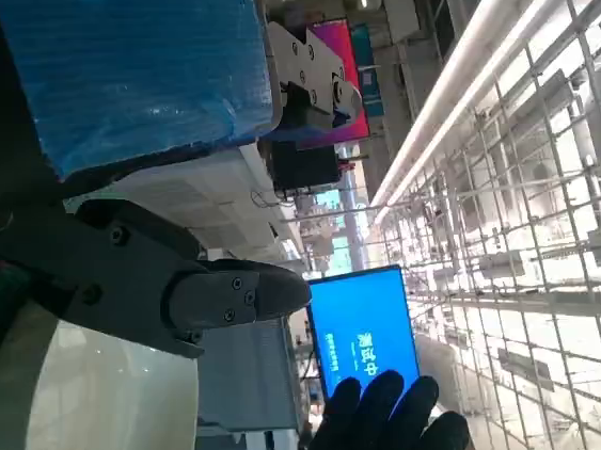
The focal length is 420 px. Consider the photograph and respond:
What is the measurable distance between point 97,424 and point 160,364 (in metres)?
0.100

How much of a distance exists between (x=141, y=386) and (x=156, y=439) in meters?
0.052

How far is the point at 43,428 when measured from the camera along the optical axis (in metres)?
0.266

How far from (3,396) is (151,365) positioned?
0.712 feet

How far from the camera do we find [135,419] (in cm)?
39.3

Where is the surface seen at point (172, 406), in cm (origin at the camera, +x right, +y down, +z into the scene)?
(-13.1, 18.6, 41.9)

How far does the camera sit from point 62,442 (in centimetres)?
28.5

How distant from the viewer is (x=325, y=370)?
124.1 centimetres

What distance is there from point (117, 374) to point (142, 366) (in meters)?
0.038

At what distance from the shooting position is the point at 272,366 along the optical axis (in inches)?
37.33

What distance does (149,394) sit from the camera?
0.413m

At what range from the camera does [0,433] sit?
20.1cm

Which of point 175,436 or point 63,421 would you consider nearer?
point 63,421

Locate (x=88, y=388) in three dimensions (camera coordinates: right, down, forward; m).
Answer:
(-0.169, 0.131, 0.324)

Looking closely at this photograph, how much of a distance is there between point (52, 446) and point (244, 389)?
731 millimetres

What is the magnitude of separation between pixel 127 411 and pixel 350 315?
0.935 m

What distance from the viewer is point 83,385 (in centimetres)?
32.0

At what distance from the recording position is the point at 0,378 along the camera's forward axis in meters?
0.218

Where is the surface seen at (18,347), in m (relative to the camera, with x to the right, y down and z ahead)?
(-0.160, 0.069, 0.229)
